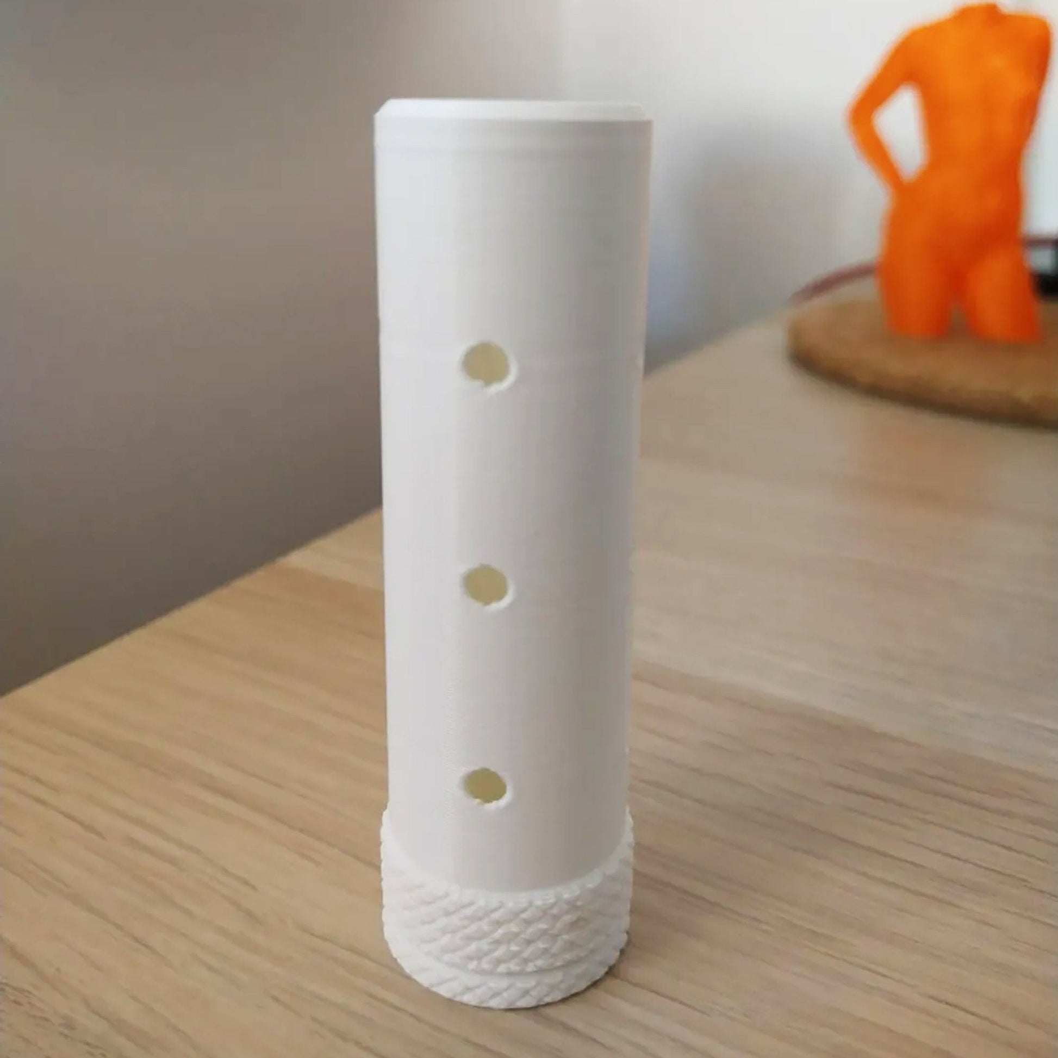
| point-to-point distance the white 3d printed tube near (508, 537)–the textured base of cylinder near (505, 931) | 2 inches. |
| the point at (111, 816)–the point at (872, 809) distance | 4 inches. |
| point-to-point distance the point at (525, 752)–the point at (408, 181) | 3 inches. |
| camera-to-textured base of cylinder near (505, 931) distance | 9 inches. |
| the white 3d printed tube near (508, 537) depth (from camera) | 8 inches. |
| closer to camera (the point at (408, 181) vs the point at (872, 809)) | The point at (408, 181). |
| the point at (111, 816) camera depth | 10 inches. |
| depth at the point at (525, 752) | 9 inches. |
